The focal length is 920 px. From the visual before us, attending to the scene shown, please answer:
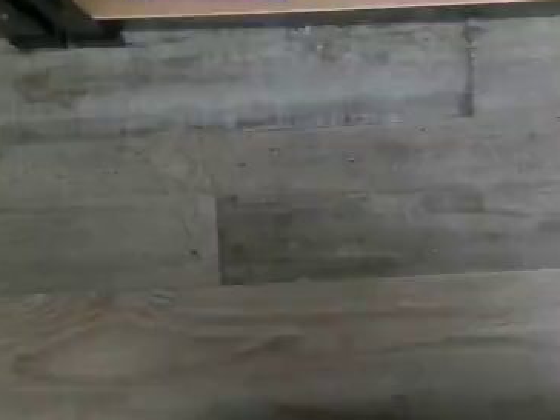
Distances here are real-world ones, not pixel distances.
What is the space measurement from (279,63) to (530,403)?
388 millimetres

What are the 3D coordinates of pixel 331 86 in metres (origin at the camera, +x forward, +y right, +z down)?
(0.870, 0.048, -0.113)

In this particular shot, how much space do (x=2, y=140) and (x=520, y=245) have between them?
494 mm

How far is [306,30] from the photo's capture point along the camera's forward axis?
879 mm

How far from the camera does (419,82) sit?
861 millimetres

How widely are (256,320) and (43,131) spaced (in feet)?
0.882

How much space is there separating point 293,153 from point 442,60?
0.528 feet

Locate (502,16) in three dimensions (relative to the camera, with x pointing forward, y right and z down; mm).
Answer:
(856, 203, -176)

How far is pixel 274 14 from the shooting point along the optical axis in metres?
0.831

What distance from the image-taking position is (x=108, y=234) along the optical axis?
88.2cm

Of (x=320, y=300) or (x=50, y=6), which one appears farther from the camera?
(x=320, y=300)

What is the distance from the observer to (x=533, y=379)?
0.817m

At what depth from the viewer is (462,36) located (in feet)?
2.824

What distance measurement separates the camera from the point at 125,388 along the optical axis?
864 millimetres

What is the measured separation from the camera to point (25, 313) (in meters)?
0.883

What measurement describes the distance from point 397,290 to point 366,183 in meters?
0.102

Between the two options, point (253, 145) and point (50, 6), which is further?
point (253, 145)

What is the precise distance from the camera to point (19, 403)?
874 mm

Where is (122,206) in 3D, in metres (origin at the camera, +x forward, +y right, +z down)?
(0.883, -0.148, -0.002)

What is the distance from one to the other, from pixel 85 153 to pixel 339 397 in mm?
330

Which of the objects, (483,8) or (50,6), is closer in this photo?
(50,6)
